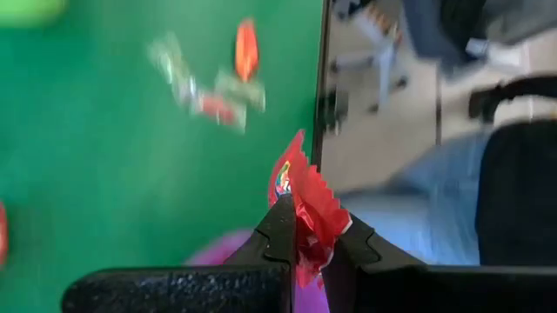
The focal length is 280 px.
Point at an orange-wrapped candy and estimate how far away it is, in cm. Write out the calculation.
Pixel: (246, 38)
Edges: (236, 50), (258, 50)
Apparent size = 258 − 236 = 22 px
True size ≈ 3.1 cm
Depth = focal length × true size / apparent size = 280 × 3.1 / 22 = 39.5 cm
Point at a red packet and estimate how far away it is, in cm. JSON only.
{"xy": [324, 221], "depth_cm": 8.3}
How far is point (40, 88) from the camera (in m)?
0.283
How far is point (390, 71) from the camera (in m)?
1.876
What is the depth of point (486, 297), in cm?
3.6
